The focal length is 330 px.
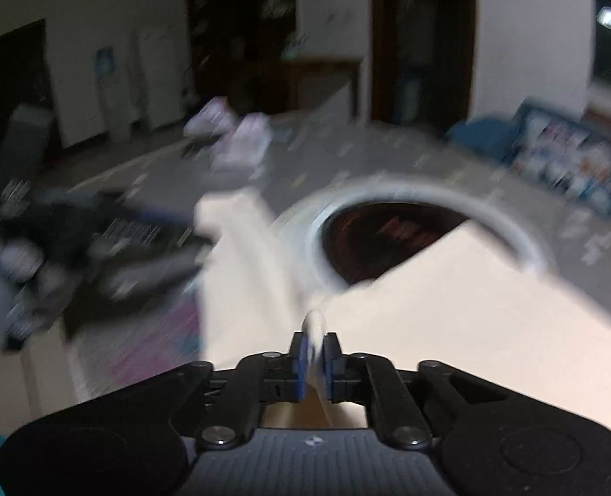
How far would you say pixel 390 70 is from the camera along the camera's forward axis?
2.365m

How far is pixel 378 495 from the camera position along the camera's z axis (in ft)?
0.128

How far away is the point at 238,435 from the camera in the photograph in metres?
0.055

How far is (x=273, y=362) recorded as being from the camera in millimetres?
98

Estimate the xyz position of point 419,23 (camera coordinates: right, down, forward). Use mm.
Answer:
(1287, -2604, 2918)

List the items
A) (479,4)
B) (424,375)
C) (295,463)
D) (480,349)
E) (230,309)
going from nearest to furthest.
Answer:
(295,463) → (424,375) → (480,349) → (230,309) → (479,4)

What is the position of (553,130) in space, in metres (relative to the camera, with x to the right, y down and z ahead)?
(1.380, -0.675, 1.335)

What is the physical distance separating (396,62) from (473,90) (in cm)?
85.6

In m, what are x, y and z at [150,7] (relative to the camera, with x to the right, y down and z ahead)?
(-2.084, -3.244, 3.078)

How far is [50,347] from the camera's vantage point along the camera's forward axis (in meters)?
0.219

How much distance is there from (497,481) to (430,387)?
0.036m

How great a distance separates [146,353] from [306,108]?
302.4 cm

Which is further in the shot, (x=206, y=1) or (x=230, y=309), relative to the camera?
(x=206, y=1)

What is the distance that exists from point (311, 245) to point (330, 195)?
11.5 cm

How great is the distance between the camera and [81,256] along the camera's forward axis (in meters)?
0.192

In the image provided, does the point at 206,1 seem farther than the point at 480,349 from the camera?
Yes

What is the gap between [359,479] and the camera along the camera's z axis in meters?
0.043

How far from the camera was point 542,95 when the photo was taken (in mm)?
1452

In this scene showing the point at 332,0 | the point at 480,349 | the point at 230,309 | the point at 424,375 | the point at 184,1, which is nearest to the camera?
the point at 424,375

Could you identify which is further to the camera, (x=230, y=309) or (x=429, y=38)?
(x=429, y=38)

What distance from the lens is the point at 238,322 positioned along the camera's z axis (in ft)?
0.794

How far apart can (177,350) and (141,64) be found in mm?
4228

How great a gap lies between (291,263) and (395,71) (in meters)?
2.724
